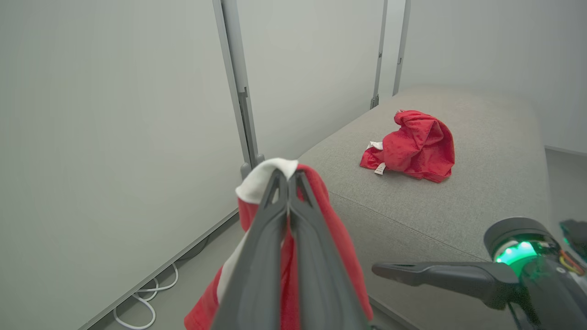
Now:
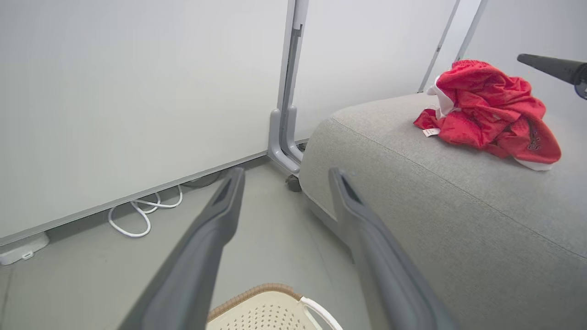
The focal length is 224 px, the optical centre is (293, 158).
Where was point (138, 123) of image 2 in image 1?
[117, 228]
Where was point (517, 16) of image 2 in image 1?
[441, 11]
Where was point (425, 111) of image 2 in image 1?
[368, 150]
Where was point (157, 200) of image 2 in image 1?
[156, 284]
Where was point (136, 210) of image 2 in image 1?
[138, 300]
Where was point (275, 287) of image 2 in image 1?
out of view
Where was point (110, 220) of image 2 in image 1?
[116, 317]
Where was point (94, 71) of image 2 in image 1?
[64, 202]
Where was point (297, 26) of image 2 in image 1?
[241, 90]
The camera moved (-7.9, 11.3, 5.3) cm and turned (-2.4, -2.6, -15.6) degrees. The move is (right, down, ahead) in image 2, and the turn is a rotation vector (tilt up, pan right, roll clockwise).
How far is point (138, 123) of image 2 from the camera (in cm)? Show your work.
Same point in image 1: (117, 228)
Lens distortion: small
Without the rotation = (117, 228) rotated by (2.4, 2.6, 15.6) degrees = (124, 170)
Disparity in y = 170 - 123 = 47 px
Pixels from centre = 170 - 158 = 12 px
Depth = (focal length · move down - pixels from centre · move ahead) / disparity = (224 · 11.3 - 12 · 5.3) / 47 = (2531.2 - 63.6) / 47 = 2467.6 / 47 = 52.5 cm
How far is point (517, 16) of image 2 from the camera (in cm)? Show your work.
Same point in image 1: (441, 11)
Lens distortion: too large to triangulate
Depth by eye ≈ 100.7 cm
